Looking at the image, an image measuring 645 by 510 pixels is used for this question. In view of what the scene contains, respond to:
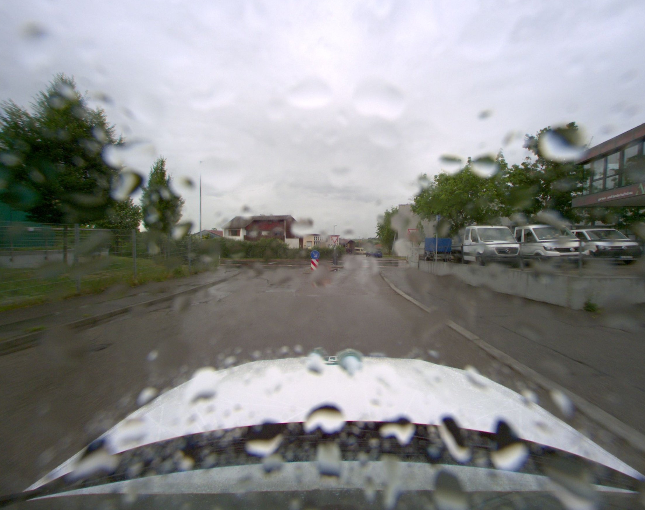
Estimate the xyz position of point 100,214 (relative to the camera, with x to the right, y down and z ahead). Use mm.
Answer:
(-8989, -1640, 11761)

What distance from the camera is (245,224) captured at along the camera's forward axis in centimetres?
5822

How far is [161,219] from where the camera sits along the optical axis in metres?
17.3

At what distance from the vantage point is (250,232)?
60.0m

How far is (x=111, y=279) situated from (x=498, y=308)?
12076 millimetres

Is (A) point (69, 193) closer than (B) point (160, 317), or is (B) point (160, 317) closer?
(B) point (160, 317)

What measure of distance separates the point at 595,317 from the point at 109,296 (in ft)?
40.9

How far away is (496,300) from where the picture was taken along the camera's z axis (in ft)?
25.6

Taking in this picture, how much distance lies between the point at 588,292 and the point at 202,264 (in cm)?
1972

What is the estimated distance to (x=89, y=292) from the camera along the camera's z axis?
29.8 ft

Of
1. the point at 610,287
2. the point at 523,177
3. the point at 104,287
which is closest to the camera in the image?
the point at 610,287

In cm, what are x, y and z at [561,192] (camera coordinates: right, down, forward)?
(1869, -482, 2123)

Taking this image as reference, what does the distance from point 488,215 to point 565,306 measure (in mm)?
16016

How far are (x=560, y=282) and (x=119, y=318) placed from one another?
1057cm

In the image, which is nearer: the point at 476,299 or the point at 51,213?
the point at 476,299

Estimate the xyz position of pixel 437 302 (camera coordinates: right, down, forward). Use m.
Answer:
(3.20, 1.29, 7.71)

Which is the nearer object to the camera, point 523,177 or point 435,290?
point 435,290

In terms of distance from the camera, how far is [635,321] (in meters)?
6.06

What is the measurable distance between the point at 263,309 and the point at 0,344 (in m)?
4.48

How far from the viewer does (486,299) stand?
793 cm

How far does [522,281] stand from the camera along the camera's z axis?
796 cm

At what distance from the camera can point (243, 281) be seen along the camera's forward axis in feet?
45.9

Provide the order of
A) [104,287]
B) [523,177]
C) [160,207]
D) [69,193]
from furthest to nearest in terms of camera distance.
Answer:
[523,177] > [160,207] > [69,193] > [104,287]
